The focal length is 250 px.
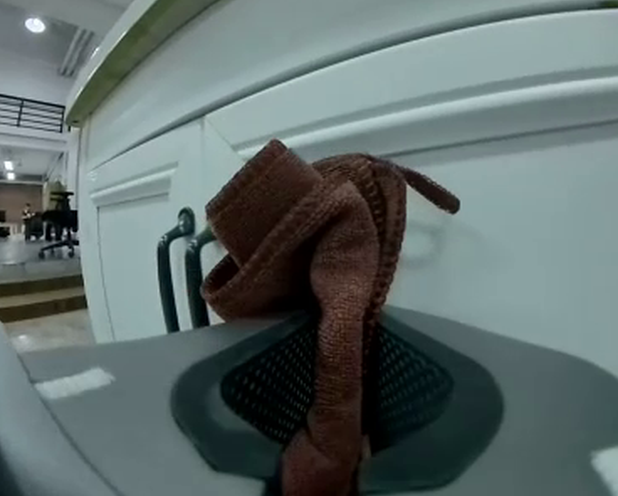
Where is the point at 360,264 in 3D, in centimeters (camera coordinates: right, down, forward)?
(1.7, 0.6, 8.7)

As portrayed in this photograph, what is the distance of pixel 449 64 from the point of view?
7.2 cm

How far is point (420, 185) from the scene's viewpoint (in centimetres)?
10.1

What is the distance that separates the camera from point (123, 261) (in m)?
0.260

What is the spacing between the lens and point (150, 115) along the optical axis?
192 mm

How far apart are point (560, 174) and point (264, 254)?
0.114 m

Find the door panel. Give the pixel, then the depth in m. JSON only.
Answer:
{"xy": [553, 211], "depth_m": 0.069}

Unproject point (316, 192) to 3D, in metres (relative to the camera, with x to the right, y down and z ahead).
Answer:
(0.002, -0.018, 0.083)

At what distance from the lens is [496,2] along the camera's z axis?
54mm

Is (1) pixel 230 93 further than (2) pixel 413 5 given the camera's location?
Yes

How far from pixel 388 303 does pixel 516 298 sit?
0.054 metres

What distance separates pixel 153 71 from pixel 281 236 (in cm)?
22.9

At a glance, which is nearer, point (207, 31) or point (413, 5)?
point (413, 5)

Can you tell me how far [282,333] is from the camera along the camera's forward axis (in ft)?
0.279

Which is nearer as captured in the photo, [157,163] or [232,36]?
[232,36]

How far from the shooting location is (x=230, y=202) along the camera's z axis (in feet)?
0.304

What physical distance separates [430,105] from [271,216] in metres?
0.076

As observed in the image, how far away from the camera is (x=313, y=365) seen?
0.331ft

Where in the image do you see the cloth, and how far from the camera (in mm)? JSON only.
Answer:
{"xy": [309, 246], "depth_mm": 87}
